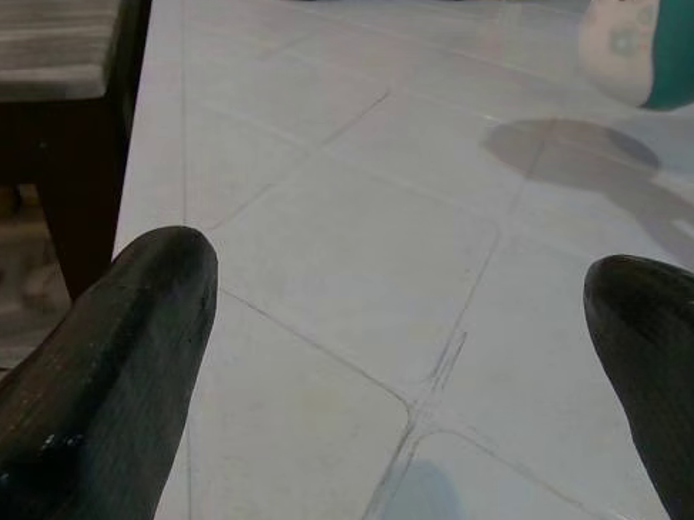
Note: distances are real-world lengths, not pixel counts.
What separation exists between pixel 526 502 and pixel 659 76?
0.215 meters

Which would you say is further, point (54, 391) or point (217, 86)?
point (217, 86)

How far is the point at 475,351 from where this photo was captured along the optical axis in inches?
8.14

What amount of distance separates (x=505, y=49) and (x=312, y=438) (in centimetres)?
40.7

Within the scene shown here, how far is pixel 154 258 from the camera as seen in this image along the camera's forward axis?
85 mm

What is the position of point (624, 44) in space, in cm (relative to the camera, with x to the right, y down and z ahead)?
(13.6, -10.6, 27.1)

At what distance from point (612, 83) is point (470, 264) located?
0.132 meters

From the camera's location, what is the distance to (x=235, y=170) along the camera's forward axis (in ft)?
0.955

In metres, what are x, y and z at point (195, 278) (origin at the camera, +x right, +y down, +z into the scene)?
(-0.024, 0.003, 0.091)

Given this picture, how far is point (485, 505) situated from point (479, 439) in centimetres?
2.1

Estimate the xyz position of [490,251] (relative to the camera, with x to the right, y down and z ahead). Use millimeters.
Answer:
(64, -4, 252)

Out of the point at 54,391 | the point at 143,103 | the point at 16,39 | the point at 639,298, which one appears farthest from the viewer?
the point at 16,39

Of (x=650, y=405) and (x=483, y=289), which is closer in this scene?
(x=650, y=405)

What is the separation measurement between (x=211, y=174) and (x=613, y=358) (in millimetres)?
231

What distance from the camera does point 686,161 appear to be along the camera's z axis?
1.096 ft

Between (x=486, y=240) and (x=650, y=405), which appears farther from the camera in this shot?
(x=486, y=240)

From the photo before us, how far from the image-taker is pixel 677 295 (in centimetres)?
8.0

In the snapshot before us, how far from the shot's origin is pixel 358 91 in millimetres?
381

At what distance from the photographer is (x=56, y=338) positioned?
0.069m

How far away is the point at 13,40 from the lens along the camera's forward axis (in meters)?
0.408

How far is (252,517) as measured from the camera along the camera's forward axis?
155 mm

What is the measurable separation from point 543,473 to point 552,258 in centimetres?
10.8

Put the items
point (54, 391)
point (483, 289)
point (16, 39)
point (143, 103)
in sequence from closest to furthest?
point (54, 391), point (483, 289), point (143, 103), point (16, 39)
